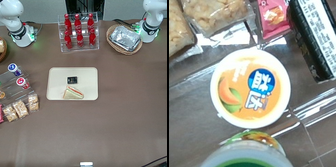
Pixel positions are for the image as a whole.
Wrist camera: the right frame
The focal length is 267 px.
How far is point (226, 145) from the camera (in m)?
0.134
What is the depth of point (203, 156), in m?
0.347
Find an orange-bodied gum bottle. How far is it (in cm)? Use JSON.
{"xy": [250, 88], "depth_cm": 17.9}
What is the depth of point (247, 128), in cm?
19.7
